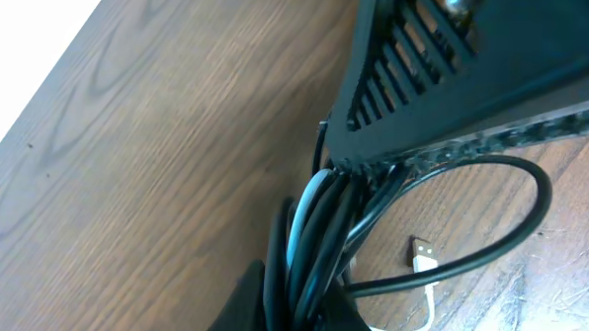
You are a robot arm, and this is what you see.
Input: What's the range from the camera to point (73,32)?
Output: 40.6 cm
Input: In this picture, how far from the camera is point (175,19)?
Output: 35.5 cm
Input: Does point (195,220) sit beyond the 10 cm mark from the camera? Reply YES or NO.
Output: YES
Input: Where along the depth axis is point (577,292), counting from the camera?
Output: 17.6 cm
